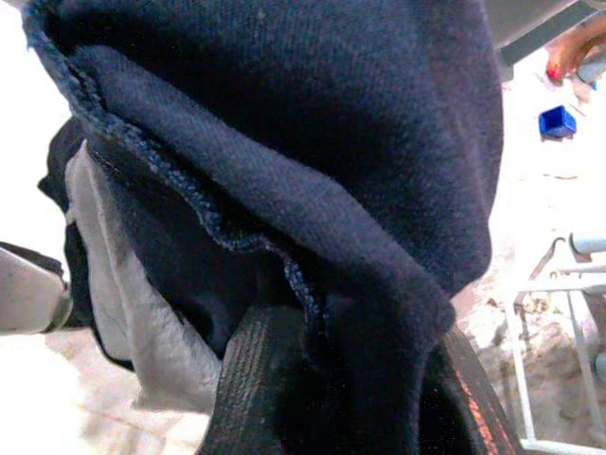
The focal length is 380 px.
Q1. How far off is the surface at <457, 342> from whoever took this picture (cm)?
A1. 6.4 cm.

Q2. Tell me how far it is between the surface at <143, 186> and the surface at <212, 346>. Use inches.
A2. Estimated: 1.7 in.

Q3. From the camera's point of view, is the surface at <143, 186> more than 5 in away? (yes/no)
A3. no

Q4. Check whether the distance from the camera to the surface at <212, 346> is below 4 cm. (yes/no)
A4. no

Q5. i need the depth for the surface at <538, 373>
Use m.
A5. Depth: 0.958 m.

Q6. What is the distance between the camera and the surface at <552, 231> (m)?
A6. Approximately 1.067 m.

